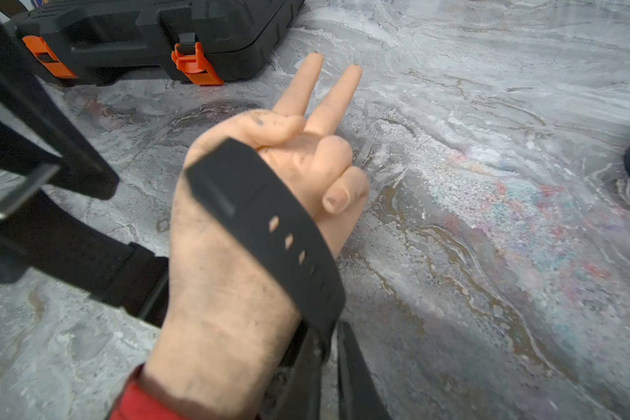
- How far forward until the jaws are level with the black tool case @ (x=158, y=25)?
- About 250mm.
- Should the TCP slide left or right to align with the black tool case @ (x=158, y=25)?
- Left.
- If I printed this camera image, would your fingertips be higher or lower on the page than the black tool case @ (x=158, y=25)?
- Lower.
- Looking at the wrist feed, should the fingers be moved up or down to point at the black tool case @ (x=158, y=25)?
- Up.
